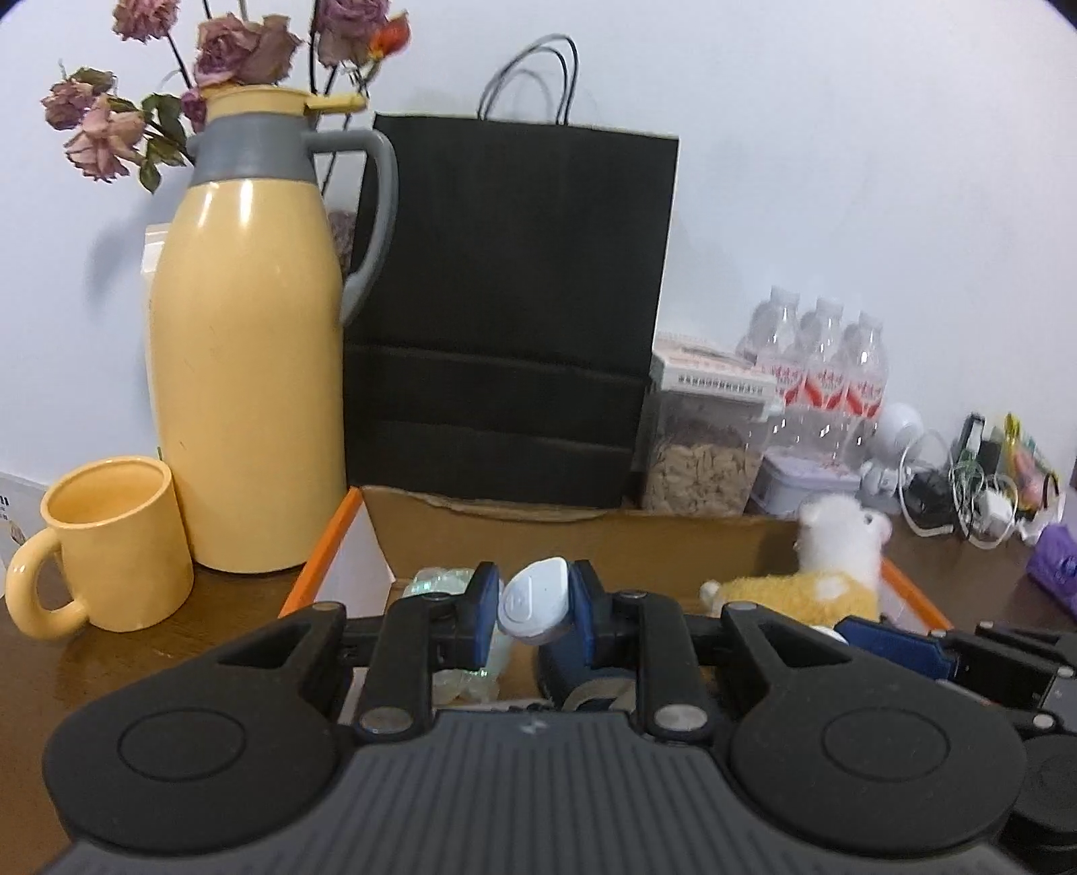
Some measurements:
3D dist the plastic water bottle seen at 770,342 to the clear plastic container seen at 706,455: 169 mm
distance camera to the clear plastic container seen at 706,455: 415 mm
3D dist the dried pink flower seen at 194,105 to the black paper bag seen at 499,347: 318 mm
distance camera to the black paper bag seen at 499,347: 401 mm
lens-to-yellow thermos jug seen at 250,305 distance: 243 mm
